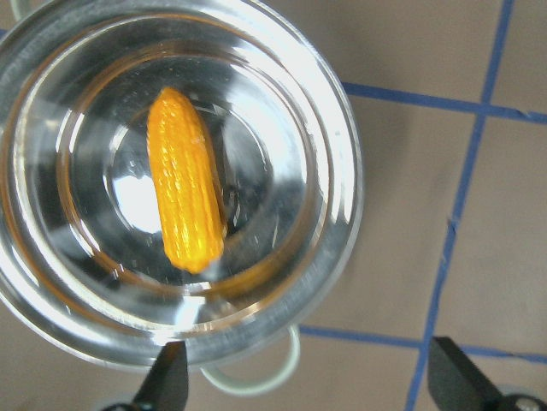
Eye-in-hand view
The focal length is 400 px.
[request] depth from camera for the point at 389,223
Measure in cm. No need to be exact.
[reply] 37
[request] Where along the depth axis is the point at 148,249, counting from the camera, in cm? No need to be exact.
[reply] 33
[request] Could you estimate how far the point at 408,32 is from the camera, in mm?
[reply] 342
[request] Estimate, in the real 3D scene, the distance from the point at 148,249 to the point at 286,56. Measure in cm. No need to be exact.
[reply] 19
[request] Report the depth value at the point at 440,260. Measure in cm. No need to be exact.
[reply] 38
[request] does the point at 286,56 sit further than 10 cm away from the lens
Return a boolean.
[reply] true
